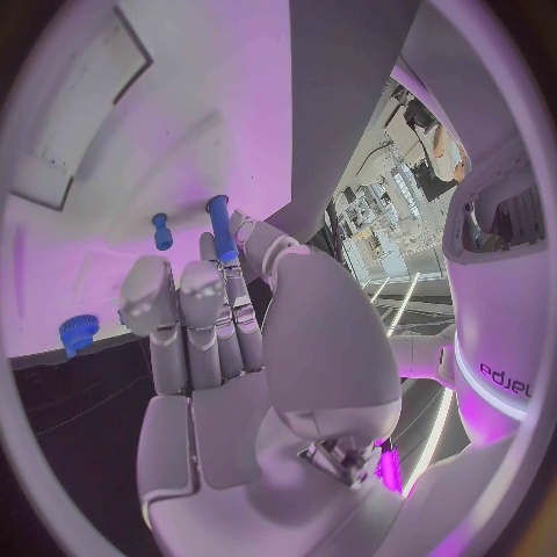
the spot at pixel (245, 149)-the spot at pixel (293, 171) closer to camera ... the spot at pixel (245, 149)
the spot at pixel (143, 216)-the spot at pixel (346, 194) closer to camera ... the spot at pixel (143, 216)
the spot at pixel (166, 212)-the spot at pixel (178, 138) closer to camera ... the spot at pixel (178, 138)
